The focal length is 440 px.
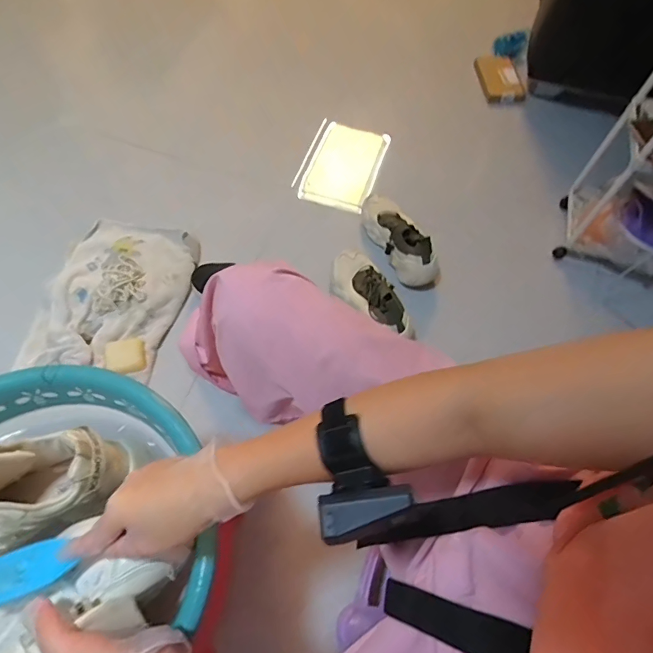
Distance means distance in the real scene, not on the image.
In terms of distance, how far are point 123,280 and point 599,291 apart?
3.621ft

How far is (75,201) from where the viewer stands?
1883 millimetres

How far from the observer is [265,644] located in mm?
724

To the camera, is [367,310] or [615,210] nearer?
[367,310]

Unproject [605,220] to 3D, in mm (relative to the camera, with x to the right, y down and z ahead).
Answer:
(652, -247, 1033)

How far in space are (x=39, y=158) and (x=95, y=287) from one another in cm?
130.2

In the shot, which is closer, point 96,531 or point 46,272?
point 96,531

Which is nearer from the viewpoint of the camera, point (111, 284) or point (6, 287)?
point (111, 284)

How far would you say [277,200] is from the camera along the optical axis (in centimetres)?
188.7

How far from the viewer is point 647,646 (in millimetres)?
195

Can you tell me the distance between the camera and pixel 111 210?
191.6 cm

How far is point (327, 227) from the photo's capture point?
1.736 metres

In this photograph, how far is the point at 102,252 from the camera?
101.7 centimetres

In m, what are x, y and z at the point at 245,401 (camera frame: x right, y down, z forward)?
(-0.100, 0.092, 0.545)

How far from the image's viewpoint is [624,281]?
1.044 metres

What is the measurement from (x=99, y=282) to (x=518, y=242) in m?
1.214

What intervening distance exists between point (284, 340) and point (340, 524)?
0.595 feet

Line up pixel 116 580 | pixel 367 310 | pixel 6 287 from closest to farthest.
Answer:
pixel 116 580
pixel 367 310
pixel 6 287

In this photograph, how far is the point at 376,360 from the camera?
17.29 inches

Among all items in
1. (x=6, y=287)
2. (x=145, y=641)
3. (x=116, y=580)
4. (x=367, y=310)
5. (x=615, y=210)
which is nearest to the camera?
(x=145, y=641)

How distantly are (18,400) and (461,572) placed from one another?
50.4 cm

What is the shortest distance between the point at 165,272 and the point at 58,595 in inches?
28.41

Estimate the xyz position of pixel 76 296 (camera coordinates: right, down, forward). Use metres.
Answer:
(-0.533, -0.064, 0.942)
